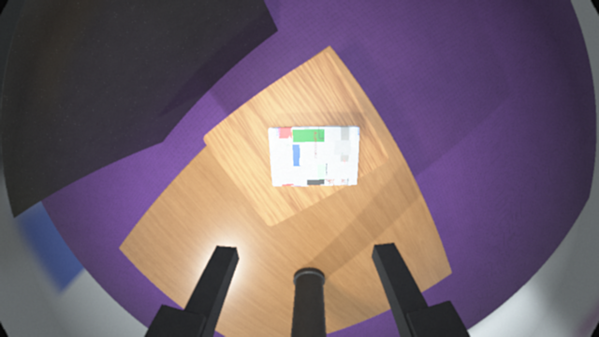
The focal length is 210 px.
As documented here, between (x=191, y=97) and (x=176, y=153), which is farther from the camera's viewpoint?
(x=176, y=153)

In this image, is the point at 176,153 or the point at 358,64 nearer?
the point at 358,64

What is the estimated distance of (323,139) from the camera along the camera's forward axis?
39.5 cm

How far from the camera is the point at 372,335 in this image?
1.87 meters

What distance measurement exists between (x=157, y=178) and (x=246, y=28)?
118.7 cm

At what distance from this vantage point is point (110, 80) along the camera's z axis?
37.1 cm

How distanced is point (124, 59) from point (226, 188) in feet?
1.49

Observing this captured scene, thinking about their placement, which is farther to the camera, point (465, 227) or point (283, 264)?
point (465, 227)

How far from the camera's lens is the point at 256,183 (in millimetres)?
450

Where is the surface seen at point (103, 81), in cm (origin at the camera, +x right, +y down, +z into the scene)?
(-52.5, -23.2, 34.9)

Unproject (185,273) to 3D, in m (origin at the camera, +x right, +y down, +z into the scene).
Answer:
(-0.386, 0.358, 0.575)

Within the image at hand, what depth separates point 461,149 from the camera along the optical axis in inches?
44.02

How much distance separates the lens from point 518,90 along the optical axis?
36.23 inches

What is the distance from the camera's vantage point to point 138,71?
0.46 m

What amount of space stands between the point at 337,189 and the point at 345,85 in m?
0.22

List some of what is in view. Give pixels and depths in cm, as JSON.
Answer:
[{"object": "book", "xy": [314, 155], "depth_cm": 40.6}]

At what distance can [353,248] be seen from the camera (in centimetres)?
50.0

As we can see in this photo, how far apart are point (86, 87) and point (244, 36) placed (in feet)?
2.23
